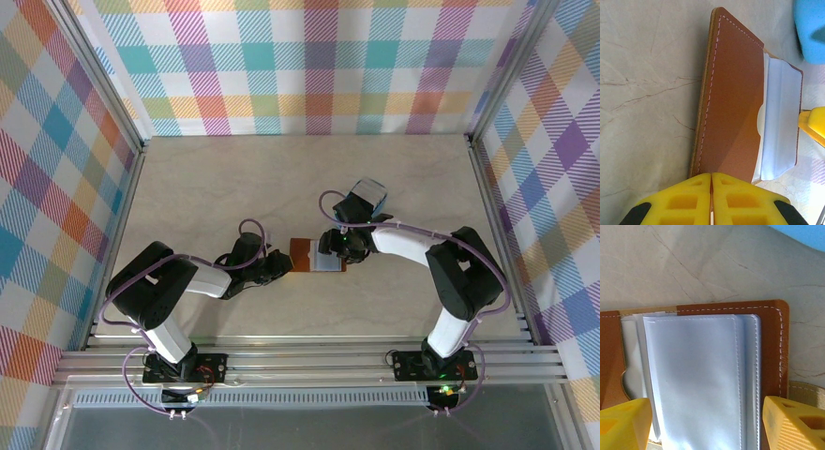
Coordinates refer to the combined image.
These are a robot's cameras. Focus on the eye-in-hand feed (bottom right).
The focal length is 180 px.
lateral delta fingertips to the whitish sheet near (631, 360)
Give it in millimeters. 50 mm to the left.
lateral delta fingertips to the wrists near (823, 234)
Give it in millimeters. 45 mm to the right.
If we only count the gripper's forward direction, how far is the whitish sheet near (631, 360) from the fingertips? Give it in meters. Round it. 0.04 m.
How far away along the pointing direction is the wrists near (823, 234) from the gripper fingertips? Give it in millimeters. 13 mm.
